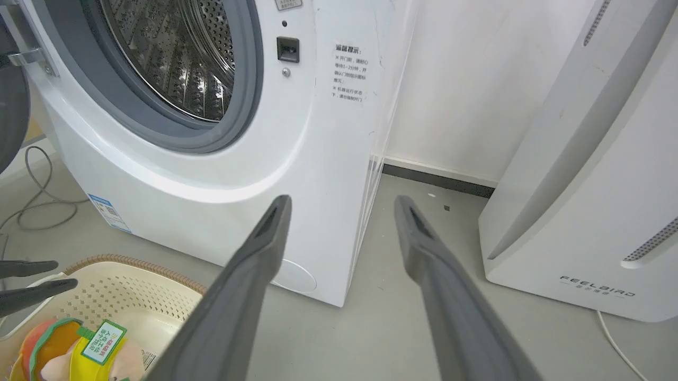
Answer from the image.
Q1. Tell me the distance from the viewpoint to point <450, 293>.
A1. 67 mm

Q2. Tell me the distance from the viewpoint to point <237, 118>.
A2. 322 mm

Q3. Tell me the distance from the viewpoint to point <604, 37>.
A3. 355 mm

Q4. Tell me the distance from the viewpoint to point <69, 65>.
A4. 357 mm

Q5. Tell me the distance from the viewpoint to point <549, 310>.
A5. 571 mm

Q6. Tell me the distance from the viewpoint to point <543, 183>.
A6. 454 mm

